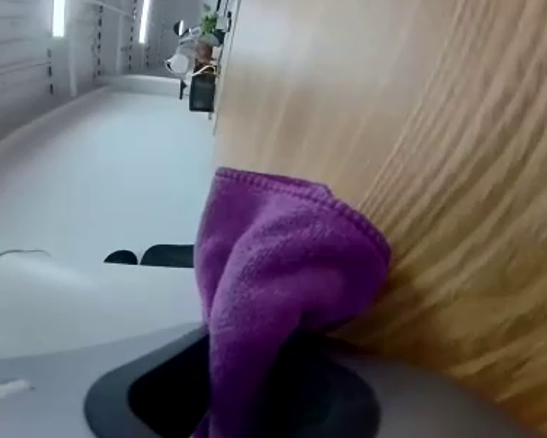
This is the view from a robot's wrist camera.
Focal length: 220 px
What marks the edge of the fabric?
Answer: A stitched hem
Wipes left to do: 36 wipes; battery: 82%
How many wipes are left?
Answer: There are 36 wipes left to do.
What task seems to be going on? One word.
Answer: Wiping
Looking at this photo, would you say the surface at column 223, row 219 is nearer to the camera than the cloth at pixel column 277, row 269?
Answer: No
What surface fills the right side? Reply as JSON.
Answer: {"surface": "wood-grain tabletop"}
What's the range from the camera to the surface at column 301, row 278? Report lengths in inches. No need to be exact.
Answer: Approximately 3 inches
